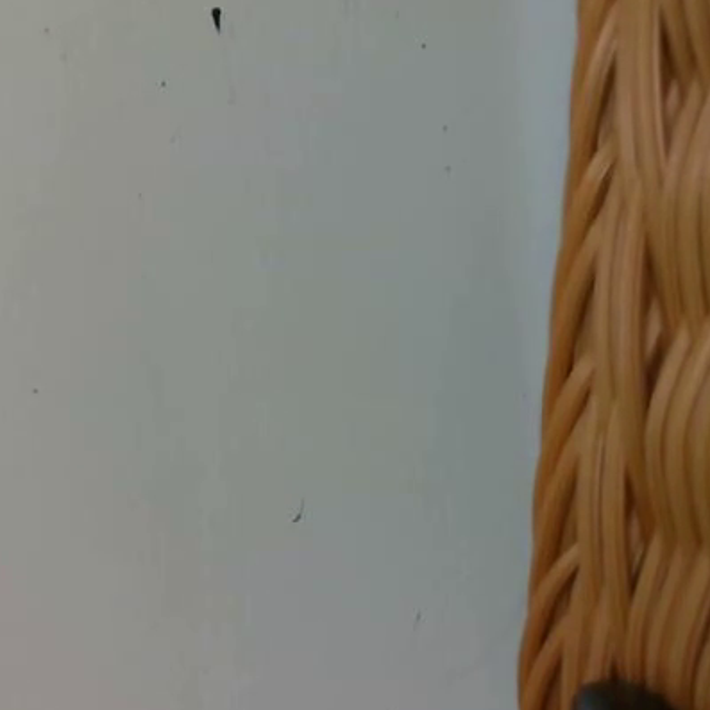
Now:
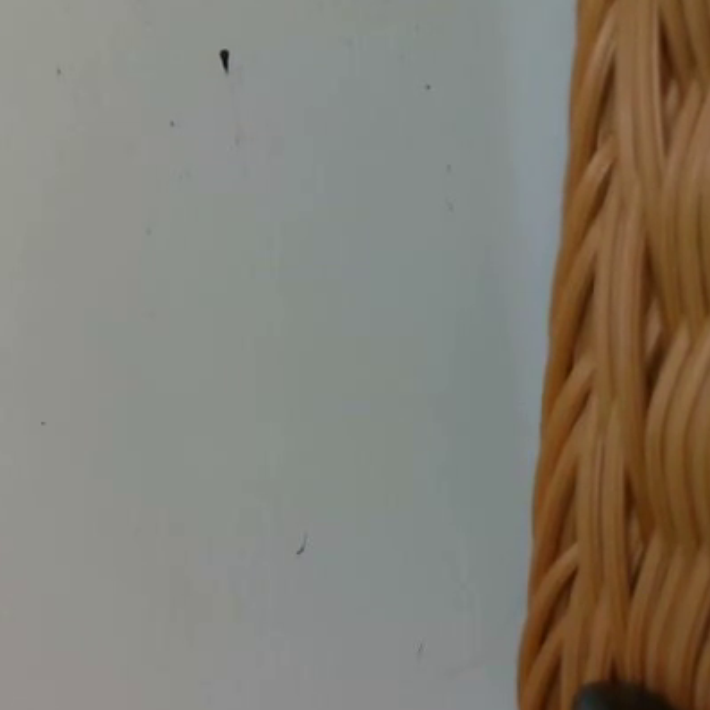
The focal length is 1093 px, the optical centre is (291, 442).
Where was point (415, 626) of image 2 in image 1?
[411, 605]
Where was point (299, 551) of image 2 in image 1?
[293, 528]
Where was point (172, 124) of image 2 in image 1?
[163, 86]
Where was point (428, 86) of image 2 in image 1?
[428, 49]
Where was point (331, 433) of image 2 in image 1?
[326, 407]
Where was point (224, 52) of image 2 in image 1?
[216, 10]
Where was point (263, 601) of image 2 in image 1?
[256, 579]
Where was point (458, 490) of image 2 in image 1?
[456, 466]
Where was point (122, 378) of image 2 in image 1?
[111, 349]
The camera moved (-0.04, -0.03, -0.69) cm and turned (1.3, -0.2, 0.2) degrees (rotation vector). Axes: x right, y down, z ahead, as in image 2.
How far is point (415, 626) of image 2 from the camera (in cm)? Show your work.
In image 1: (411, 605)
Lens distortion: small
Corrected for the turn = (411, 605) rotated by (-1.3, 0.2, -0.2) degrees = (416, 630)
Disparity in y = 630 - 626 = 4 px, too small to triangulate
Depth ≈ 30.0 cm
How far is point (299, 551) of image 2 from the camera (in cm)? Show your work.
In image 1: (293, 528)
Lens distortion: small
Corrected for the turn = (293, 528) rotated by (-1.3, 0.2, -0.2) degrees = (297, 553)
Disparity in x = 297 - 299 = -2 px, too small to triangulate
Depth ≈ 28.4 cm
